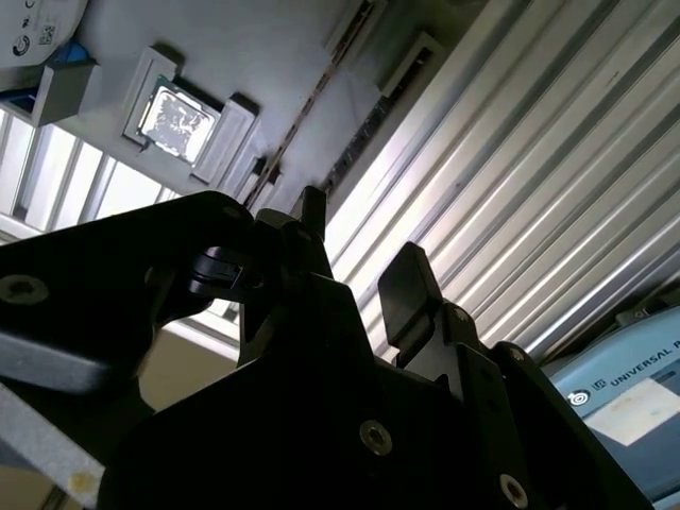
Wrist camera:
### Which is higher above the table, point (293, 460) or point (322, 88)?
point (293, 460)

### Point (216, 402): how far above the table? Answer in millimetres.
206

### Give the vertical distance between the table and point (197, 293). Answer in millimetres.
172

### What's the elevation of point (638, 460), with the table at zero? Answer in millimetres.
35

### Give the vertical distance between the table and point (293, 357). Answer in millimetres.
192

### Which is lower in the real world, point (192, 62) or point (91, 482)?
point (192, 62)

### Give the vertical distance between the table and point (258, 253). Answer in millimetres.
162

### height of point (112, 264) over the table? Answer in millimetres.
185

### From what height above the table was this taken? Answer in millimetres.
253

